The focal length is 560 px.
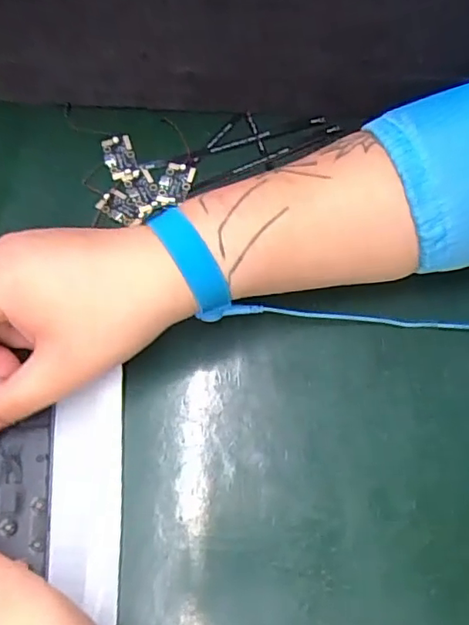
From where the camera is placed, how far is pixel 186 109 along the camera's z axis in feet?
1.443

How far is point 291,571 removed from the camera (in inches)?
11.55

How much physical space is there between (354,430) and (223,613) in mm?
121

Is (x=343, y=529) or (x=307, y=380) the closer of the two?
(x=343, y=529)

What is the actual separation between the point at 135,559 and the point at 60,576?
0.124 ft

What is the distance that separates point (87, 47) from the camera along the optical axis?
1.310ft

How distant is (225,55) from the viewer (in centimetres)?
39.7

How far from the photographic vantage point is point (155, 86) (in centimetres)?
42.2

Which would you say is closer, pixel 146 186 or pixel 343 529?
pixel 343 529

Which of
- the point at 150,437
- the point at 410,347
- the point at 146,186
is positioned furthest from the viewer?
the point at 146,186

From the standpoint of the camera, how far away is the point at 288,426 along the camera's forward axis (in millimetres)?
330

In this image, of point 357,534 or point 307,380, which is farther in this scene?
point 307,380

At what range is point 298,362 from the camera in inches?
13.83

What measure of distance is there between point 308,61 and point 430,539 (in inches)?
12.66

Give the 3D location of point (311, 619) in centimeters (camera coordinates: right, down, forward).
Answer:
(3.9, 15.5, 28.2)

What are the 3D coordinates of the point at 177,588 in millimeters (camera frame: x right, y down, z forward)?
(-29, 142, 290)

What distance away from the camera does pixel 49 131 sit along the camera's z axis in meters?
0.438

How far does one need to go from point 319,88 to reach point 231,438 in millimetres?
270

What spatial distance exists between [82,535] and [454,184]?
0.283 meters

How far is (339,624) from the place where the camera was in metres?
0.280

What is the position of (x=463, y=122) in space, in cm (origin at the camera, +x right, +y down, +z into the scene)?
(13.6, -11.3, 32.7)

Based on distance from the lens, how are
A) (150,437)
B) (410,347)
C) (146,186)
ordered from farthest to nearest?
(146,186) > (410,347) > (150,437)

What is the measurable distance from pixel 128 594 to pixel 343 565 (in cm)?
11.2
